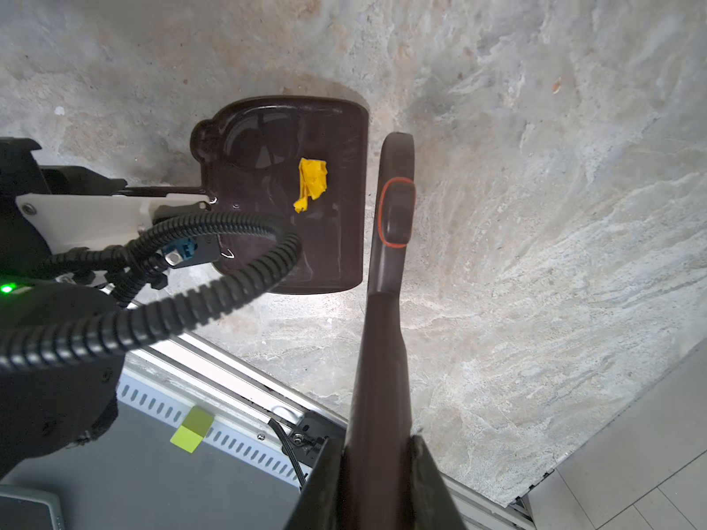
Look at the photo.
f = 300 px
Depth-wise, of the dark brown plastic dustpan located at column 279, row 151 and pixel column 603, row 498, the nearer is the dark brown plastic dustpan located at column 279, row 151.
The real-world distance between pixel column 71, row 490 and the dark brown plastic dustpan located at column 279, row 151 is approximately 52.6 cm.
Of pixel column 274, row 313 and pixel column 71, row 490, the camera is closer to pixel column 274, row 313.
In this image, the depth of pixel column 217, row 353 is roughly 35.2 cm.
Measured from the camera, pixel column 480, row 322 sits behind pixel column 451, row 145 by 5.1 cm.
